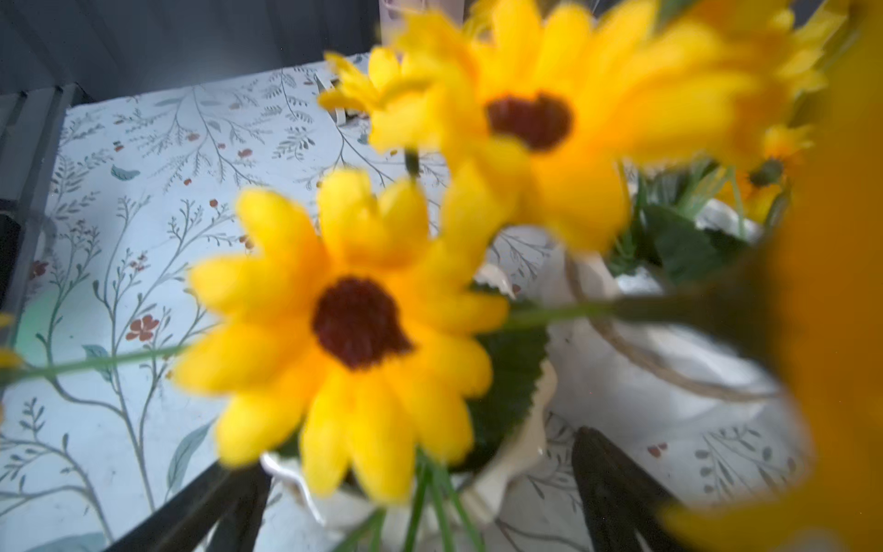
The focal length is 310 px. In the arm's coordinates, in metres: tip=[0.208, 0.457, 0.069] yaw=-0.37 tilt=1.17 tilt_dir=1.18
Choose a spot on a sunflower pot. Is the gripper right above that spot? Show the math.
Sunflower pot: at (513, 470)
Where the gripper would land: (423, 479)
Offset right in the picture ≈ 0.018 m
Offset up in the picture ≈ -0.009 m, ignoring height (the point only appears above the landing spot because of the viewpoint)
Picture right, in the arm's axes = (cos(yaw), sin(yaw)) = (cos(-0.37), sin(-0.37)) = (0.932, -0.362)
Picture up, in the arm's axes = (-sin(yaw), cos(yaw)) = (0.362, 0.932)
Move = offset right · picture right + offset up · picture up = 0.018 · (0.932, -0.362) + (-0.009) · (0.362, 0.932) = (0.014, -0.015) m
New position = tip + move = (0.208, 0.457) + (0.014, -0.015) = (0.222, 0.442) m
Distance to move = √(0.014² + (-0.015)²) = 0.021 m
Lined up (within 0.02 m)? 0.021 ≥ 0.02, so no
